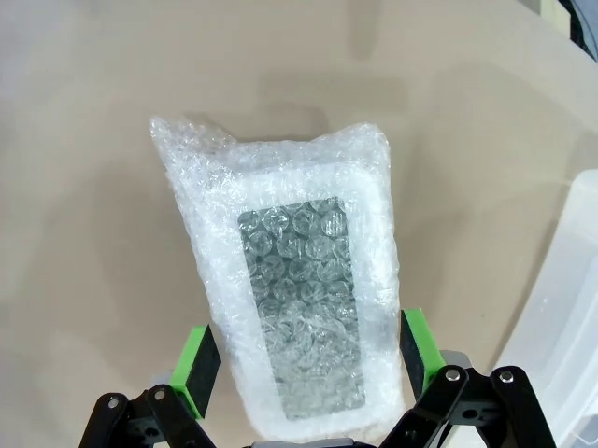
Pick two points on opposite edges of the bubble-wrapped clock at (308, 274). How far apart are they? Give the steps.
Actual size ≈ 7.7 cm
Endpoints: (204, 283), (397, 268)
Apparent size = sqrt((397 - 204)^2 + (283 - 268)^2) = 194 px
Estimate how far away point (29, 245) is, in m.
0.164
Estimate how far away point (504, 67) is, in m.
0.169
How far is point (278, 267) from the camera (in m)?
0.127
